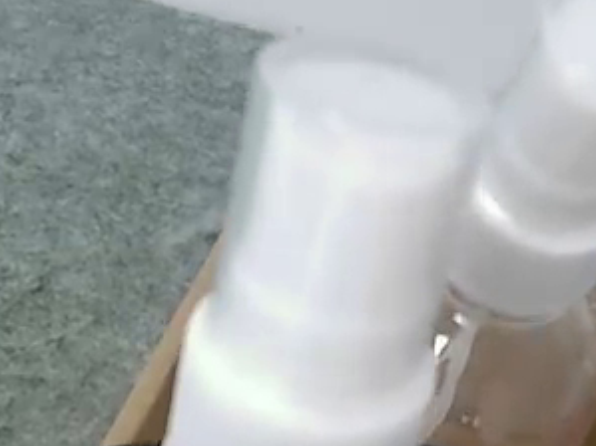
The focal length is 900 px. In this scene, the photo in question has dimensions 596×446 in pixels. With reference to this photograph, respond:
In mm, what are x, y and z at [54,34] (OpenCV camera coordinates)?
(-90, -70, 342)

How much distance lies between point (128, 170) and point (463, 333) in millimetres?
191

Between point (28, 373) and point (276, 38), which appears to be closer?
point (28, 373)

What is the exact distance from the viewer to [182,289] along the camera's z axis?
260 millimetres

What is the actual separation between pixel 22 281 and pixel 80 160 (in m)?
0.054

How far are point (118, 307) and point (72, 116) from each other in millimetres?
87

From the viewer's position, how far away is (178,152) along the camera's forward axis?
303 mm

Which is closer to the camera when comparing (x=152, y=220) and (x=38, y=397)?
(x=38, y=397)

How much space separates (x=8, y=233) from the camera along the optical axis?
0.269m

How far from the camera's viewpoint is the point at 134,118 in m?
0.313

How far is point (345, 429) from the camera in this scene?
8.8 cm

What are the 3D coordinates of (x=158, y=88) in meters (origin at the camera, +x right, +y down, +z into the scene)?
(-0.050, -0.048, 0.326)

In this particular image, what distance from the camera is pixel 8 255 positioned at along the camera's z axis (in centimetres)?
26.3

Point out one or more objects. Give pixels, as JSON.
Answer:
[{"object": "topped bottle", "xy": [321, 283]}]

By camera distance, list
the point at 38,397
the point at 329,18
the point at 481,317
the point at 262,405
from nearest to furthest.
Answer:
1. the point at 262,405
2. the point at 481,317
3. the point at 38,397
4. the point at 329,18

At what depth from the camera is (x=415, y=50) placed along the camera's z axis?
34.6 cm

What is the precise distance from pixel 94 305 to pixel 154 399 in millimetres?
84

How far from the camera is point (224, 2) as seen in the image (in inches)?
14.16
